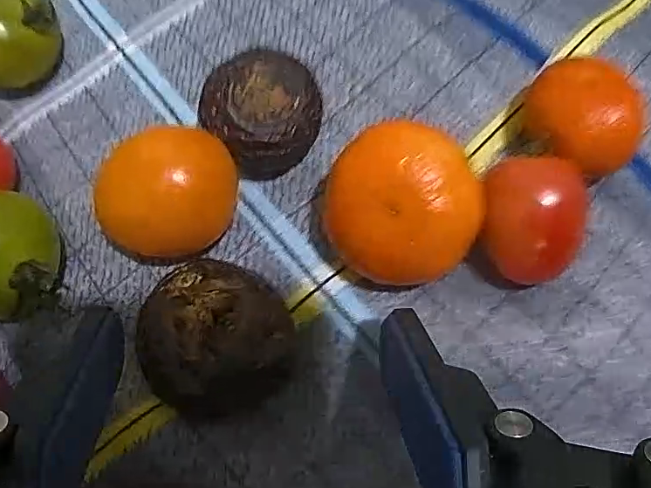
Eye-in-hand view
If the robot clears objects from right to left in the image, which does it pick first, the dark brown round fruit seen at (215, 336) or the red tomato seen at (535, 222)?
the red tomato
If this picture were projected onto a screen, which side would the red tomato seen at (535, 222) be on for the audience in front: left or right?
right
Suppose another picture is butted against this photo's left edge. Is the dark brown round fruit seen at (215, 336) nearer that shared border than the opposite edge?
yes
